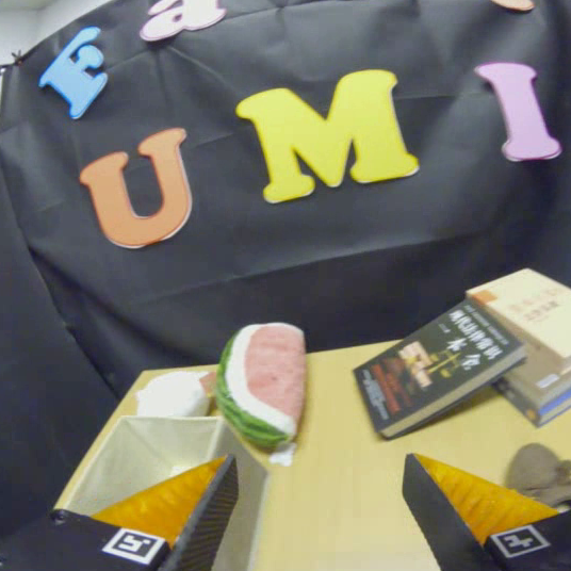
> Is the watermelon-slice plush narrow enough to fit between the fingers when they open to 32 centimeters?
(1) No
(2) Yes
2
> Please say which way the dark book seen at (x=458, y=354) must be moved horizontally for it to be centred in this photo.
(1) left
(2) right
1
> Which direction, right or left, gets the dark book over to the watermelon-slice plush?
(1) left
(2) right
1
